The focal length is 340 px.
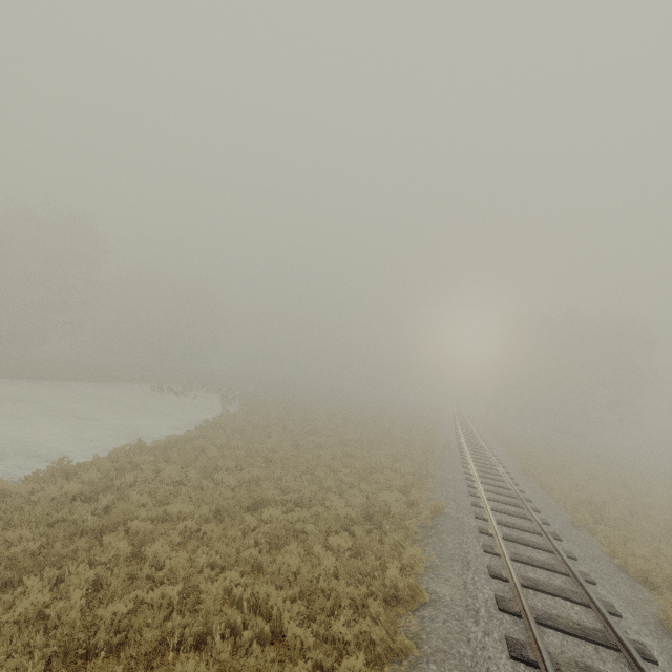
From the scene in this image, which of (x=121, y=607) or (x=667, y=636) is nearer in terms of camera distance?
(x=121, y=607)

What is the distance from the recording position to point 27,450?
1341 cm

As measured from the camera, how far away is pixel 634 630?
6562 mm

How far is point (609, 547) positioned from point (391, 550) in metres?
7.46

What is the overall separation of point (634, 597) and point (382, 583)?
20.7 ft

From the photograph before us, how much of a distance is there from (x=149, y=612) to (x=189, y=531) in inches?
112

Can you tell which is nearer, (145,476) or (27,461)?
(145,476)

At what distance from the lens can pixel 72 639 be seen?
16.3 ft

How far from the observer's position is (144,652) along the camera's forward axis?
474 centimetres

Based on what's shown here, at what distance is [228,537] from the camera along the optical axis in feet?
26.2

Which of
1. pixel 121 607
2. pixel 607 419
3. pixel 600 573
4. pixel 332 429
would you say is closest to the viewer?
pixel 121 607

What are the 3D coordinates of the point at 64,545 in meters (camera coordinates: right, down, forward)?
(-5.75, 4.43, 7.11)

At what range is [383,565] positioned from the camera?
8.27 m

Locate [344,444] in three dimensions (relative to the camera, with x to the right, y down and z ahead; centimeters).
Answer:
(54, 657, 2033)

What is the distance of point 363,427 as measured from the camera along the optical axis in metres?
27.9

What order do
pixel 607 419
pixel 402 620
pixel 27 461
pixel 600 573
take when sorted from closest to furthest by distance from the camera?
1. pixel 402 620
2. pixel 600 573
3. pixel 27 461
4. pixel 607 419

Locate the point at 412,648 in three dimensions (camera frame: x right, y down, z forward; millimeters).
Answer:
(1233, 5059, 5441)

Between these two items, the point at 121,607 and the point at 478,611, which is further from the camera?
the point at 478,611

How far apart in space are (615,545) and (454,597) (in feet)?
24.0

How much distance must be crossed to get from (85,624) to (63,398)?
25.5 meters
